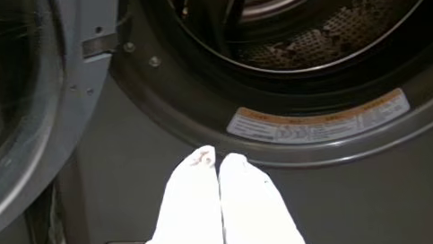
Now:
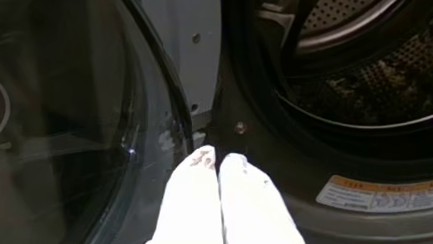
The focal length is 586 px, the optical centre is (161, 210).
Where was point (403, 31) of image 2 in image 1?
[335, 1]
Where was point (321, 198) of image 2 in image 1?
[231, 129]
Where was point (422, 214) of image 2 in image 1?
[320, 145]
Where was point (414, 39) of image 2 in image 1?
[342, 6]
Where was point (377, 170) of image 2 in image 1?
[279, 104]
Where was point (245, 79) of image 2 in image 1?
[155, 17]
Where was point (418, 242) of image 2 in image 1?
[317, 169]
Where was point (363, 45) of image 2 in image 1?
[300, 13]
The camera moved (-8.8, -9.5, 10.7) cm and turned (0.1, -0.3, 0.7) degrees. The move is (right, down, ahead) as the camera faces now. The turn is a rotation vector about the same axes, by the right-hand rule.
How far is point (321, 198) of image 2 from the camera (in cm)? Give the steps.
Match in image 1: (231, 129)
Lens distortion: small
Corrected for the turn = (231, 129) rotated by (-0.1, 0.3, -0.7) degrees = (233, 129)
Shift in x = 233 - 321 = -88 px
Pixels from centre = 233 - 161 = 72 px
Depth = (focal length · move right - pixels from centre · move ahead) / shift = (586 · (-8.8) - 72 · 10.7) / (-88) = (-5156.8 - 770.4) / (-88) = -5927.2 / (-88) = 67.4 cm
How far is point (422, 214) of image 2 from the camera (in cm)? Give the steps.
Match in image 1: (320, 145)
Lens distortion: small
Corrected for the turn = (320, 145) rotated by (-0.1, 0.3, -0.7) degrees = (322, 144)
Shift in x = 322 - 422 = -100 px
Pixels from centre = 322 - 161 = 161 px
Depth = (focal length · move right - pixels from centre · move ahead) / shift = (586 · (-8.8) - 161 · 10.7) / (-100) = (-5156.8 - 1722.7) / (-100) = -6879.5 / (-100) = 68.8 cm
